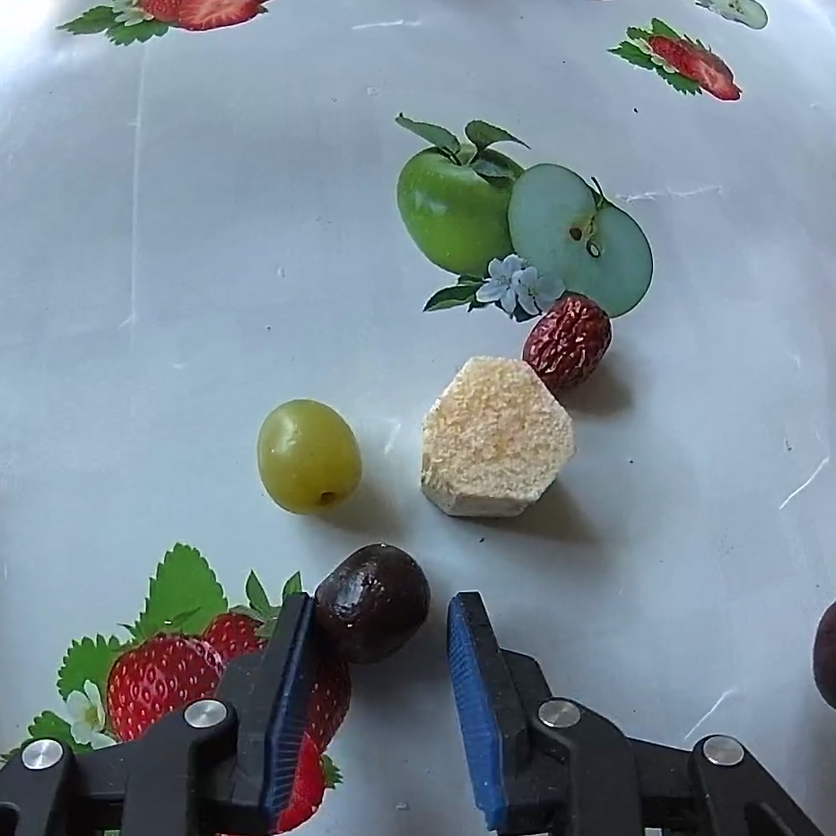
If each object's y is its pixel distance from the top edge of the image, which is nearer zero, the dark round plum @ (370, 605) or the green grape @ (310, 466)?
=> the green grape
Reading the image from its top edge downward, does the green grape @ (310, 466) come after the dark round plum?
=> no
